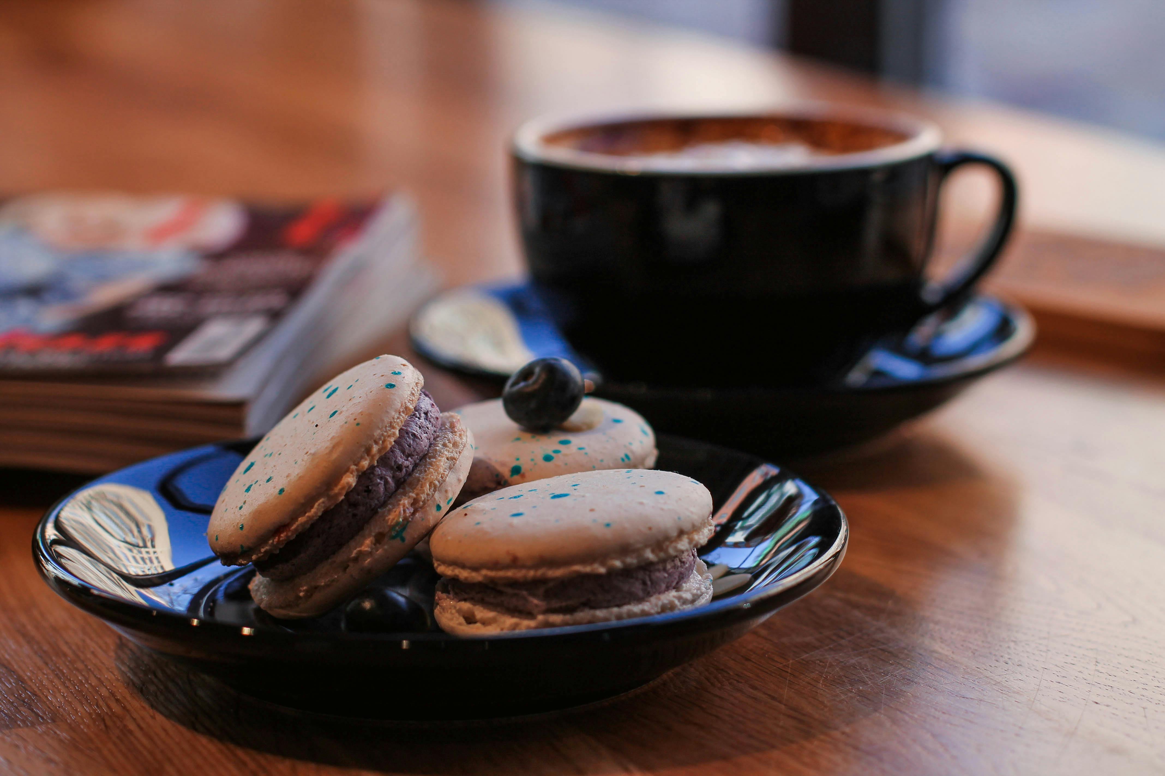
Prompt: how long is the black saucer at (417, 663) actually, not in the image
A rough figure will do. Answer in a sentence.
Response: It's about 134 mm long.

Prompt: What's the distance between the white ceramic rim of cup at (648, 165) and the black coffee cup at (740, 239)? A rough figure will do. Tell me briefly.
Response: Around 29 mm, point to point.

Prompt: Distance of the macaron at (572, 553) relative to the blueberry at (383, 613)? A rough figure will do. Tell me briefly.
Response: Just about 40 mm.

